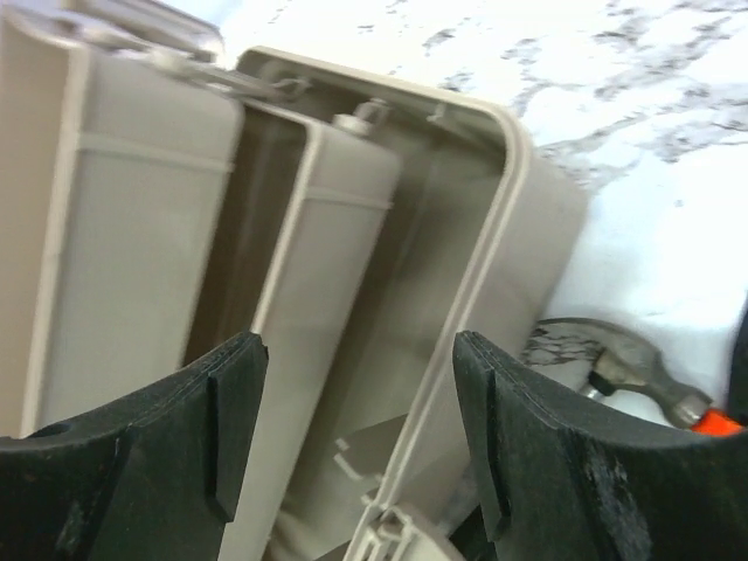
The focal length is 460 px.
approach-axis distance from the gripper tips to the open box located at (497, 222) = 36 millimetres
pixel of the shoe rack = not in frame
